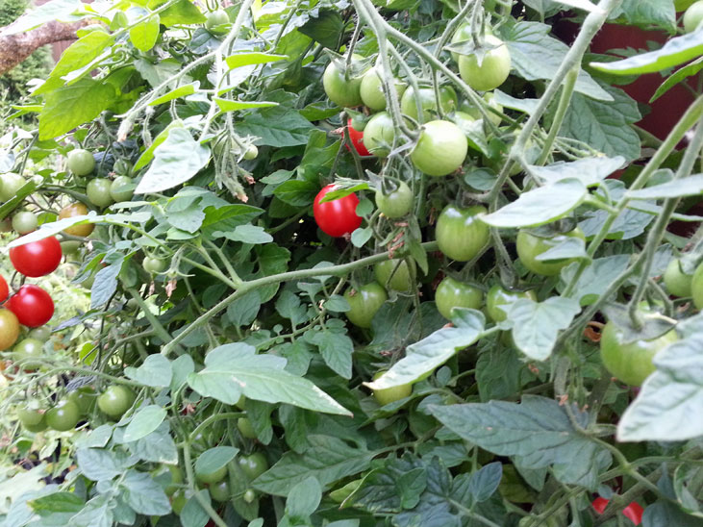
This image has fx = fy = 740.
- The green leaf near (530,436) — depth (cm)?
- That's 32.3 cm.
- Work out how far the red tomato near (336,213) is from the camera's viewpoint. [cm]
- Somewhere near 45.4 cm.
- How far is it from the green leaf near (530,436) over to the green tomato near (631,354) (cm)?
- I get 7.6 cm.
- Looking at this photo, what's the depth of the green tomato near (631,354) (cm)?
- 26.4 cm or so.
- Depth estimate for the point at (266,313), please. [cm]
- It's about 54.2 cm away.
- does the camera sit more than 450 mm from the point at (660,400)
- No.
